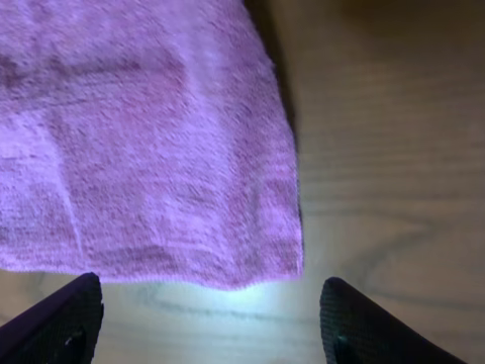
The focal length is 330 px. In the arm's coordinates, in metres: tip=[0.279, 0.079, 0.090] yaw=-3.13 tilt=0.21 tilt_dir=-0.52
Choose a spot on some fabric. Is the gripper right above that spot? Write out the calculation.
Fabric: at (92, 135)
Where the gripper would land: (239, 192)
Offset right in the image ≈ -0.091 m
Offset up in the image ≈ 0.026 m
Image right, in the arm's axes = (cos(yaw), sin(yaw)) = (cos(-3.13), sin(-3.13)) = (-1.000, -0.012)
Image up, in the arm's axes = (-sin(yaw), cos(yaw)) = (0.012, -1.000)
Move = offset right × image right + offset up × image up = -0.091 × (-1.000, -0.012) + 0.026 × (0.012, -1.000) = (0.091, -0.025) m
Goal = tip + move = (0.279, 0.079) + (0.091, -0.025) = (0.370, 0.054) m
Distance to move = √(0.091² + (-0.025)²) = 0.094 m
Lined up (within 0.02 m)? 0.094 ≥ 0.02, so no
